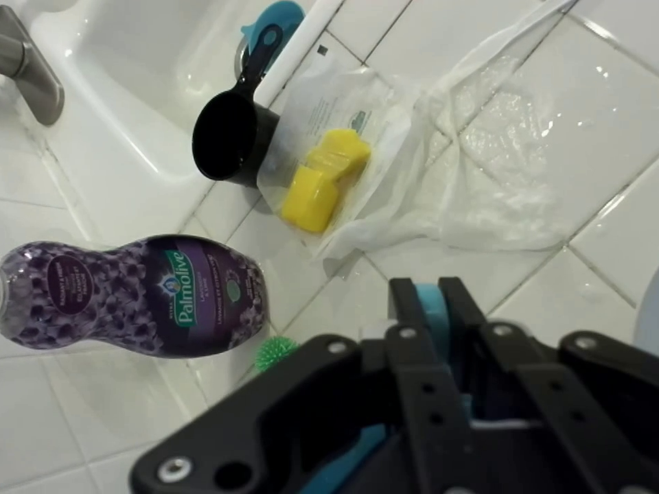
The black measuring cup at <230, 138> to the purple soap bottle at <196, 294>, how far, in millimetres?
Around 146 mm

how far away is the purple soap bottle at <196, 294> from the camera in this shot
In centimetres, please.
Around 39.6 cm

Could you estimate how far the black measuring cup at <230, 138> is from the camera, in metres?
Around 0.451 m

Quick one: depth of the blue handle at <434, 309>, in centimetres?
Around 15.3 cm

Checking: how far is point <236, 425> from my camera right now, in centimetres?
Around 9.5 cm

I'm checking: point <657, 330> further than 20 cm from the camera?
Yes

